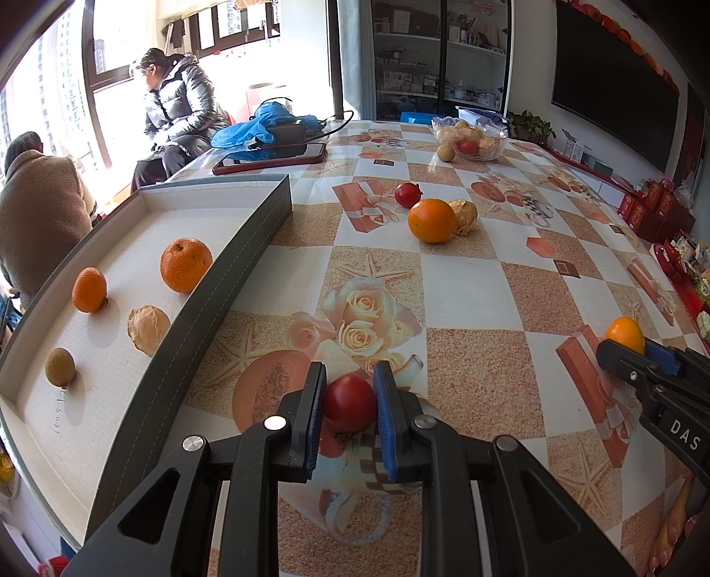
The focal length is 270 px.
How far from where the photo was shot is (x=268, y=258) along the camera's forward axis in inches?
7.45

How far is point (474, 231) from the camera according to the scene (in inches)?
8.18

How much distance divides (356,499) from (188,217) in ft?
0.924

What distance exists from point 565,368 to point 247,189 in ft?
0.939

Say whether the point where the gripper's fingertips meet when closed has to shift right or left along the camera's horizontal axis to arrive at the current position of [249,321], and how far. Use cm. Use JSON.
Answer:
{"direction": "left", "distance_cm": 5.8}

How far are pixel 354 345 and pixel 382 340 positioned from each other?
0.015m

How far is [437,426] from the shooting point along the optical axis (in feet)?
0.238

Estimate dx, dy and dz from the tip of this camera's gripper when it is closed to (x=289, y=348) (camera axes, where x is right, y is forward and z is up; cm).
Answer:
(-3.1, 0.9, 1.1)

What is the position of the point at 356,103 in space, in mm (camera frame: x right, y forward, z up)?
(43, 1160, 1049)

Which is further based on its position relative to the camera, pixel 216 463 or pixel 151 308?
pixel 151 308

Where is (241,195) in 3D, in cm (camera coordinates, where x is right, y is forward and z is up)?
(-10.2, 23.1, 10.1)

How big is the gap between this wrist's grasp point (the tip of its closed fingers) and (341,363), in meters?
0.006

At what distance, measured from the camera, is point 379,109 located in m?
1.412

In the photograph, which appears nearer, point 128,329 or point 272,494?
point 272,494

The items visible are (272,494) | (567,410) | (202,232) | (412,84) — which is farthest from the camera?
(412,84)

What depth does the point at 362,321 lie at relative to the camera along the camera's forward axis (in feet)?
0.491

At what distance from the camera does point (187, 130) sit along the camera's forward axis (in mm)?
883

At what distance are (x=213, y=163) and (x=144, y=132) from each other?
1063 mm

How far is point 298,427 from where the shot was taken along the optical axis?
75 mm

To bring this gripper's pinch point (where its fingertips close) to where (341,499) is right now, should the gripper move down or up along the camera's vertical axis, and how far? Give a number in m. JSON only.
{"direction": "down", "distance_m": 0.045}

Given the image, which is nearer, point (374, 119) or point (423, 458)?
point (423, 458)

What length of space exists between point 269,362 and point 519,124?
242.2cm

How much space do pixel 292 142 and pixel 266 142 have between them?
41 millimetres

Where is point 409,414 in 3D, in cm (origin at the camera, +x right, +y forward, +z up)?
(2.0, 8.2, -3.7)

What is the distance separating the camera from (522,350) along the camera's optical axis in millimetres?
132

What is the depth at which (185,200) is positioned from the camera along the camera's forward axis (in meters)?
0.242

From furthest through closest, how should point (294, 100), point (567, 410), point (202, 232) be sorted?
point (294, 100) → point (202, 232) → point (567, 410)
